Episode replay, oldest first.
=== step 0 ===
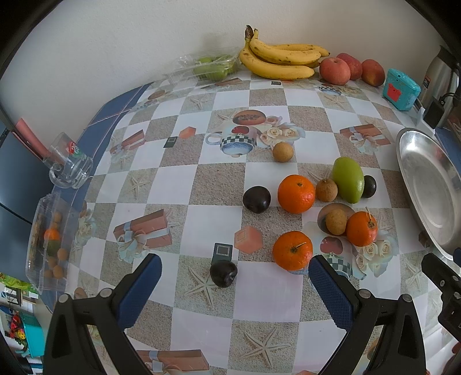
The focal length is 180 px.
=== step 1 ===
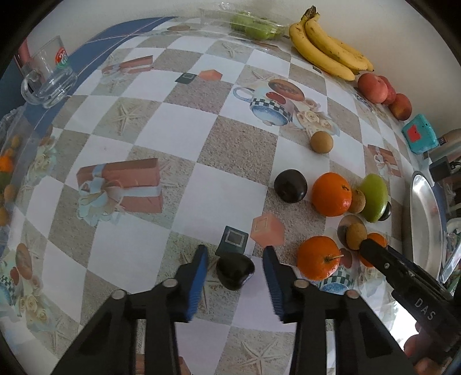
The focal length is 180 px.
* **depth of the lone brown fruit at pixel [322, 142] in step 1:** 16.2 centimeters
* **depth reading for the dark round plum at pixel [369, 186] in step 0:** 16.3 centimeters
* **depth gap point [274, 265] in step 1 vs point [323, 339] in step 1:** 5.3 centimeters
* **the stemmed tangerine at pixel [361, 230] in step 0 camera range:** 13.8 centimeters
